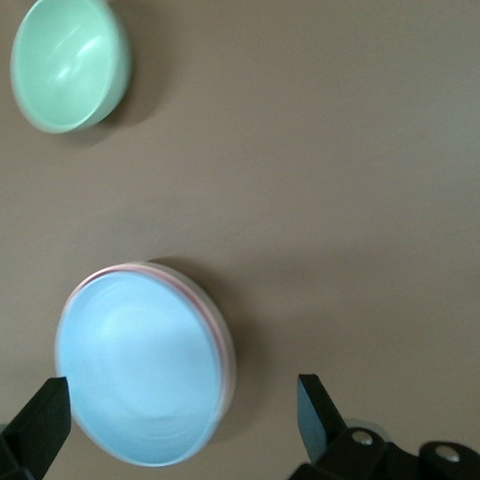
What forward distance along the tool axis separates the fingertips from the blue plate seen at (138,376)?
About 22.7 cm.

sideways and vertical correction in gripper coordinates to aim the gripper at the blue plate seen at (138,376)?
6.1 cm to the left, 10.8 cm down.

